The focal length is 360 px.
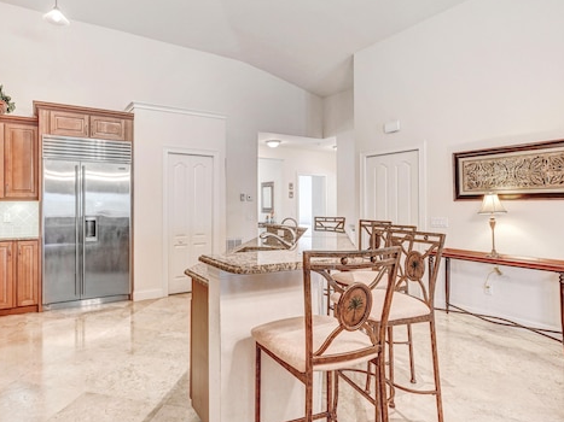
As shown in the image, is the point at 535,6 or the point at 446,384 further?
the point at 535,6

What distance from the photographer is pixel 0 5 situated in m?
4.30

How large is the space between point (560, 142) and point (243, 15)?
4.03 meters

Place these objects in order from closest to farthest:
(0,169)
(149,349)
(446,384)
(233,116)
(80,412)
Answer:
(80,412)
(446,384)
(149,349)
(0,169)
(233,116)

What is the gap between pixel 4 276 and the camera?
3.93 m

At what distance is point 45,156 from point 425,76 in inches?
185

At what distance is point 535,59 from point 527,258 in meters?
1.94

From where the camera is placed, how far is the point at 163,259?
16.0 feet

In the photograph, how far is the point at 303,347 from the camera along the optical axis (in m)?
1.40

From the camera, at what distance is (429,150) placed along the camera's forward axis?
4.60 meters

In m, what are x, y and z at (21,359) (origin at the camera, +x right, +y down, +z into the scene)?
(-2.15, 1.23, 2.88)

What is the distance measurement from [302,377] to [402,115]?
4.26m

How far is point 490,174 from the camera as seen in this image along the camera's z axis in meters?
4.02

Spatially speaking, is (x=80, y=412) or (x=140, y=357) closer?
(x=80, y=412)

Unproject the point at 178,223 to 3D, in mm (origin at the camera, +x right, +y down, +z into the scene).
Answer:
(-1476, 176, 5018)

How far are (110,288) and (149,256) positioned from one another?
2.02ft

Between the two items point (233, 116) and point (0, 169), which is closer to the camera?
point (0, 169)

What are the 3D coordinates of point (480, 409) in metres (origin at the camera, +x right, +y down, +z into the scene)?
(1.21, 1.22, 2.34)

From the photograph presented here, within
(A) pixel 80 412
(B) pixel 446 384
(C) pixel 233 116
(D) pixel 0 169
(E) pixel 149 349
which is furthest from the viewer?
(C) pixel 233 116

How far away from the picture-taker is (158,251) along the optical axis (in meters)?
4.85

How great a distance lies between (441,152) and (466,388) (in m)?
2.78

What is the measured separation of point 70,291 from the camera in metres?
4.25

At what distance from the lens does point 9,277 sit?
156 inches
